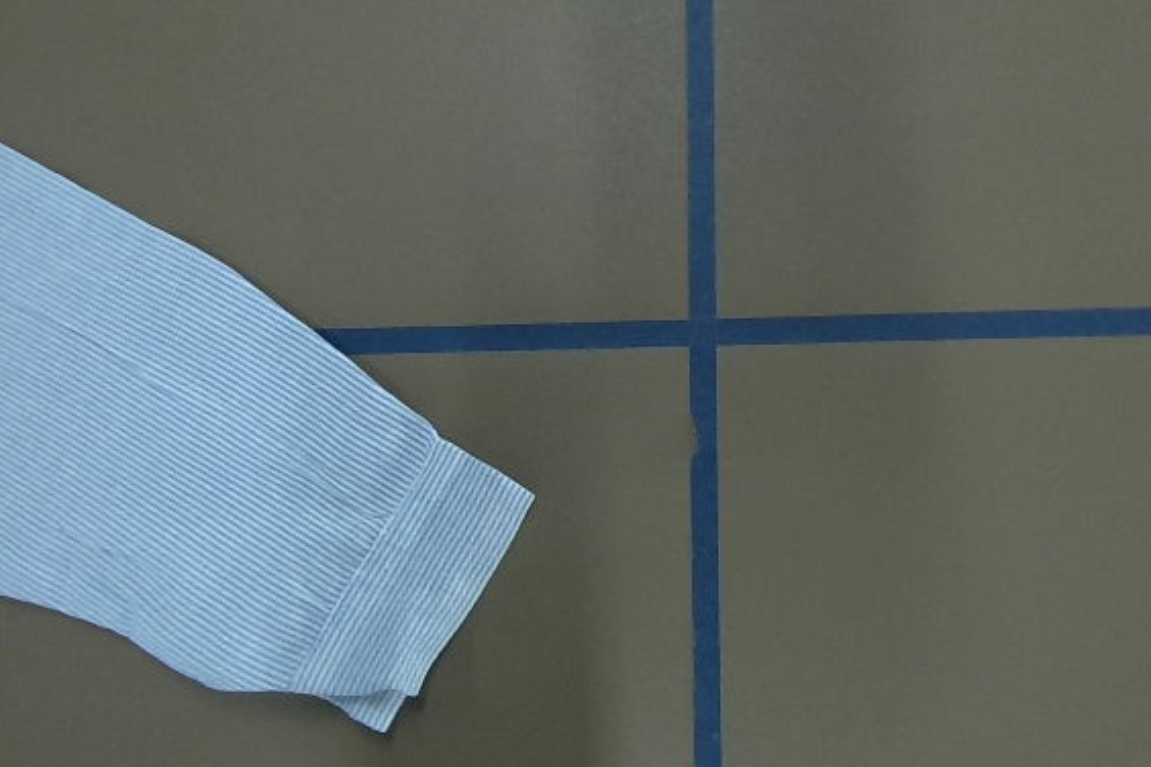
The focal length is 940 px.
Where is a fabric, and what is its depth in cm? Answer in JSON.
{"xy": [186, 478], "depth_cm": 35.8}
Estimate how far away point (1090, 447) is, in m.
0.33
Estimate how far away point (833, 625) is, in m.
0.34
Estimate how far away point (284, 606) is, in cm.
34.1
